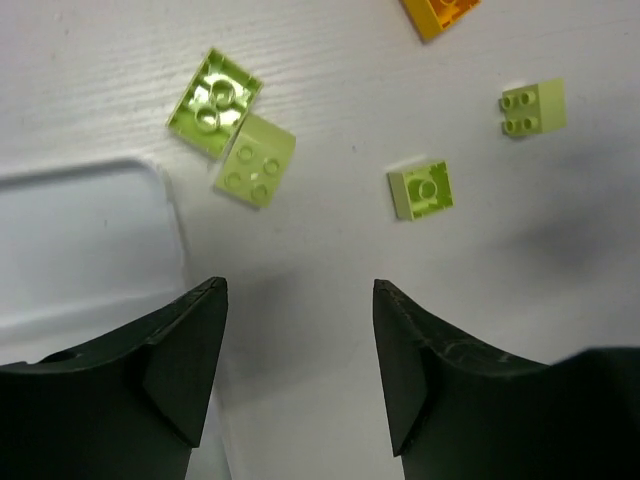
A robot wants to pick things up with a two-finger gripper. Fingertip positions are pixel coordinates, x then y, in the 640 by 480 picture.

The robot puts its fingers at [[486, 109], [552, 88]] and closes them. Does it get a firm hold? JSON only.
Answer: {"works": true}

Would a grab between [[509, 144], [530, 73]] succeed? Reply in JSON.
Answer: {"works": true}

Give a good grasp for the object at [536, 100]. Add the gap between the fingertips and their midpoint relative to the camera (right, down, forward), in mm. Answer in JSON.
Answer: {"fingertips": [[497, 153], [548, 67]], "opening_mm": 69, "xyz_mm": [146, -92, 269]}

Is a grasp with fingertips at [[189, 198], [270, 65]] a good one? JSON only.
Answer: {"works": true}

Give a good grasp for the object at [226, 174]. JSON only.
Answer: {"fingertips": [[182, 67], [285, 197]]}

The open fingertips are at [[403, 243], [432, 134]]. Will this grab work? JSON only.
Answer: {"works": true}

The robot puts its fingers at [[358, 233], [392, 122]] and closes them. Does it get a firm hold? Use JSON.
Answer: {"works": false, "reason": "slips"}

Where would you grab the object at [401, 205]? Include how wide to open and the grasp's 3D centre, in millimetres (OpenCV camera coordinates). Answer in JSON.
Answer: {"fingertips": [[407, 140], [421, 234]], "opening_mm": 63, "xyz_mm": [68, -36, 260]}

